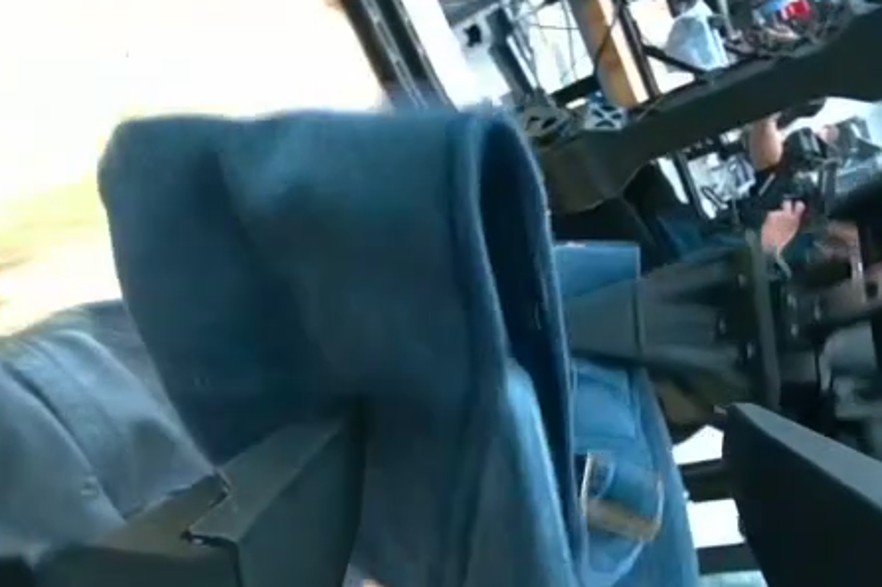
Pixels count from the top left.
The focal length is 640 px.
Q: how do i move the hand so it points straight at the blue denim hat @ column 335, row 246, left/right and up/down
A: 3.7 cm to the left, 3.3 cm up
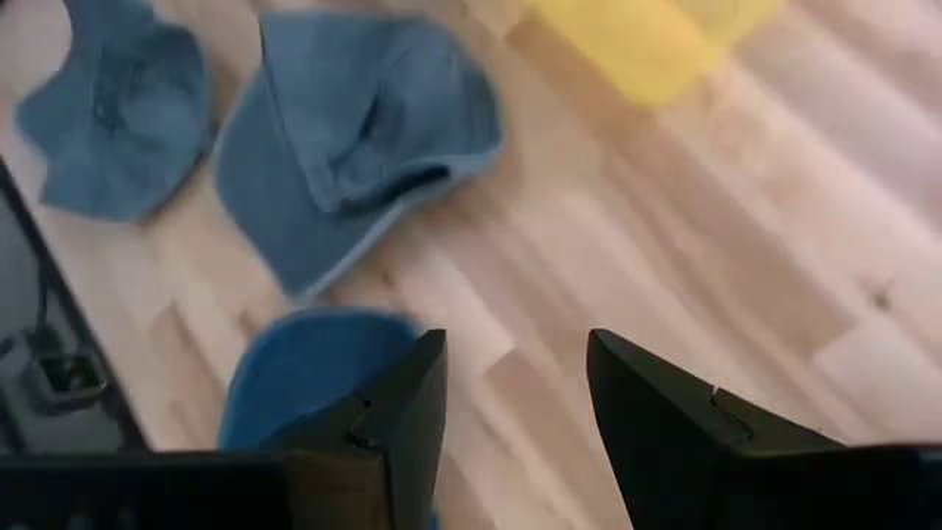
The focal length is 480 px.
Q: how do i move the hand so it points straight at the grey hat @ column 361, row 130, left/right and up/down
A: 10.1 cm to the left, 2.7 cm up
